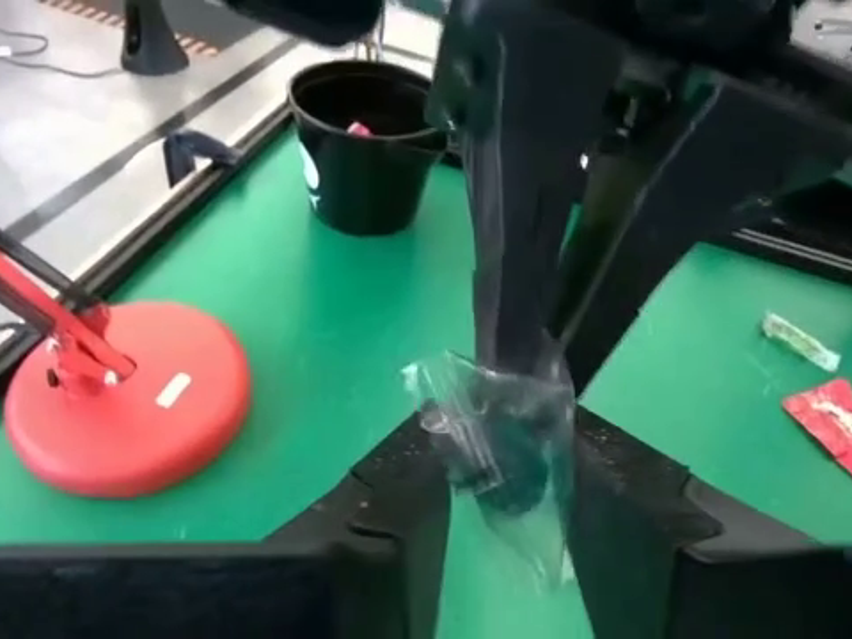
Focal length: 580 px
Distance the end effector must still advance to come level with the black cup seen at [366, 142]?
About 0.402m.
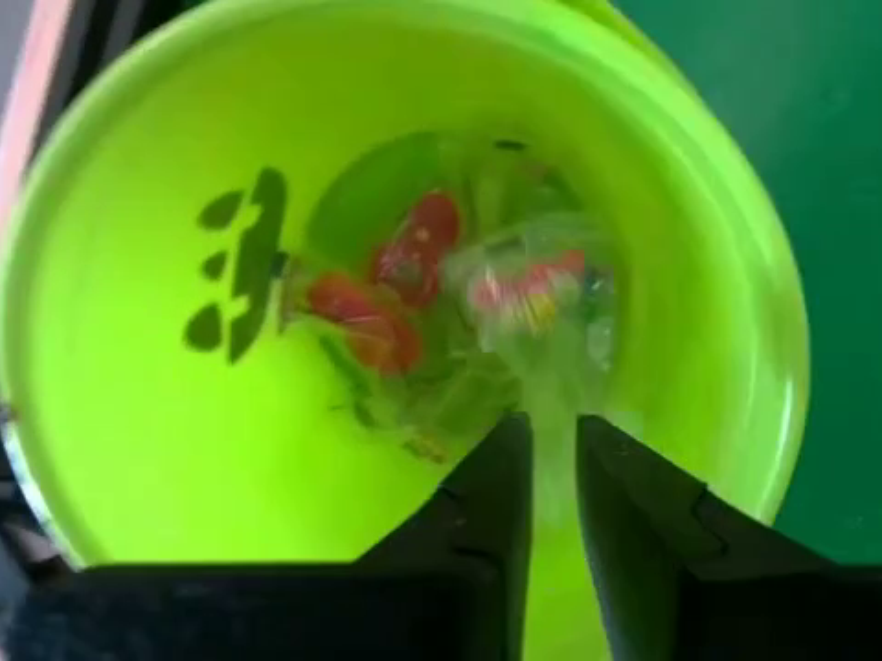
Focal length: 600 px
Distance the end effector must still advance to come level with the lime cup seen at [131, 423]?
About 0.022m.
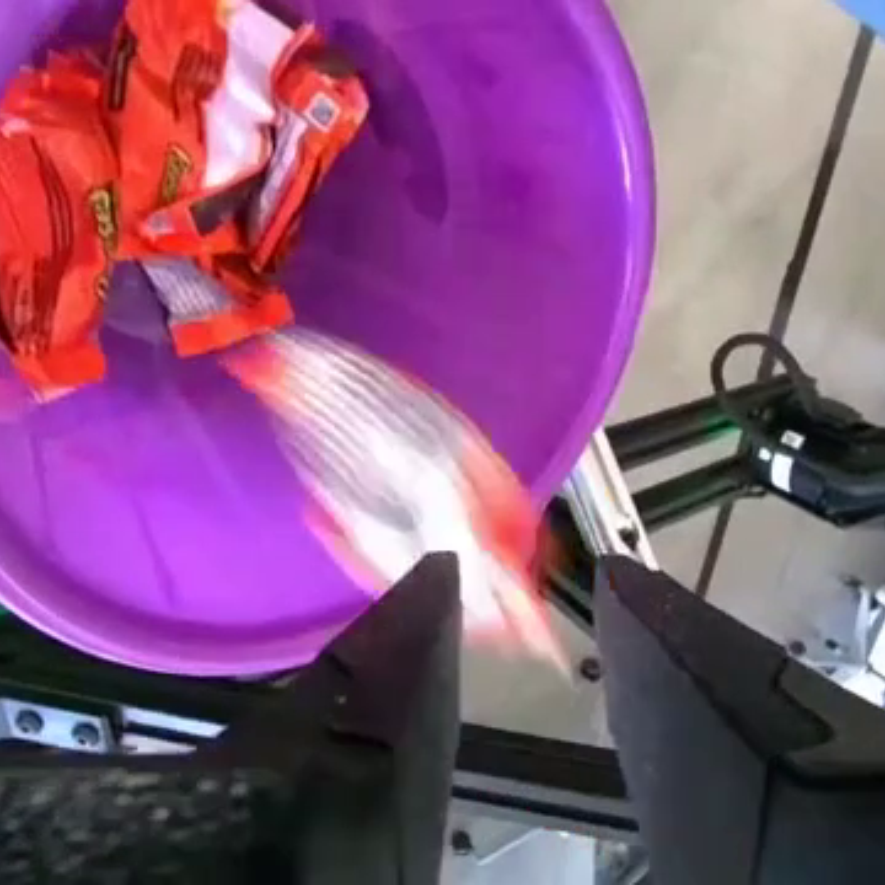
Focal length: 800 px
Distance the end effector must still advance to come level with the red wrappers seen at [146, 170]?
About 0.111m.
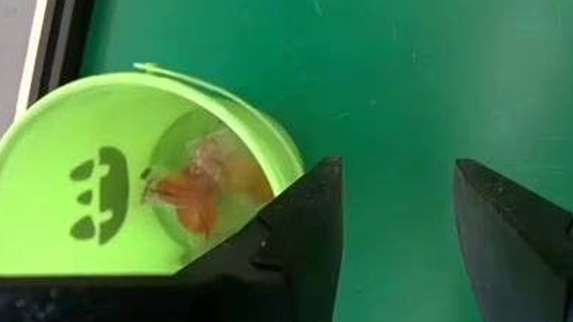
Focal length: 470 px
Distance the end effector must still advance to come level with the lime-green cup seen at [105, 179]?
About 0.149m.
